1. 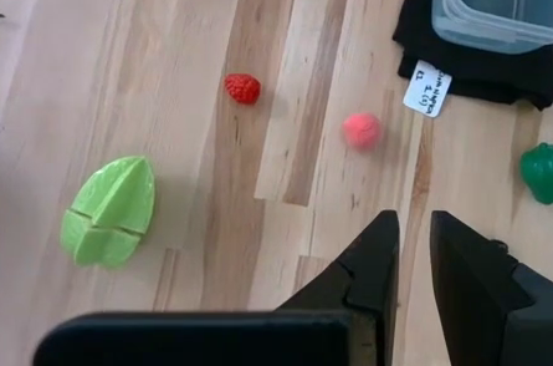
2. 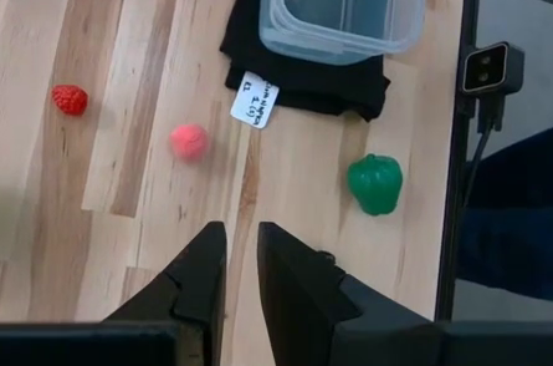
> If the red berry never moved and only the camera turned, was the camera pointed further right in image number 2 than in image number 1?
yes
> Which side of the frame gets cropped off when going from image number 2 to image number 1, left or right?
right
